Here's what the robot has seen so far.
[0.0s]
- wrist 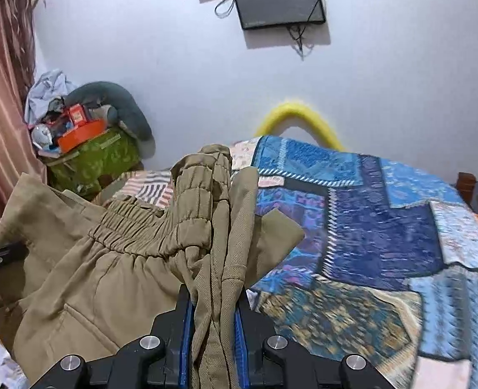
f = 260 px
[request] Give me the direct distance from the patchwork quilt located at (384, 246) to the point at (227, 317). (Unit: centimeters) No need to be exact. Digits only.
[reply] 38
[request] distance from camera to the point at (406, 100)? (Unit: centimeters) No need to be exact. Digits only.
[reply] 106
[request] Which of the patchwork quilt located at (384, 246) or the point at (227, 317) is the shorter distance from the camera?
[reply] point at (227, 317)
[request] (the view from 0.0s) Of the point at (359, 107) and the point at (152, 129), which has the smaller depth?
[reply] point at (359, 107)
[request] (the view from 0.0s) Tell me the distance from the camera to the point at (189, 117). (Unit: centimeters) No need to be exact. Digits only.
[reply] 144
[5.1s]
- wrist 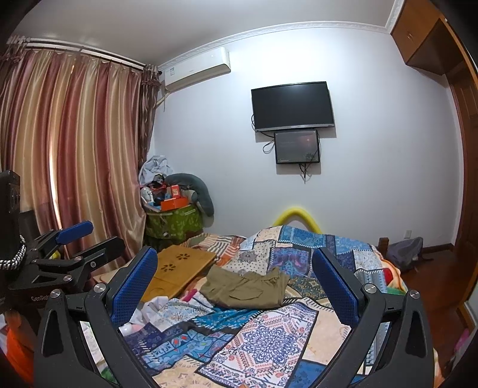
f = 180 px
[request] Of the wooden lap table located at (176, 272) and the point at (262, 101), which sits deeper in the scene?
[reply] point at (262, 101)
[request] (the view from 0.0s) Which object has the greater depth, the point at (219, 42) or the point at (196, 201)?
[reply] point at (219, 42)
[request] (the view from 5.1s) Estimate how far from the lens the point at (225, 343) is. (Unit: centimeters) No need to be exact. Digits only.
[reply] 33
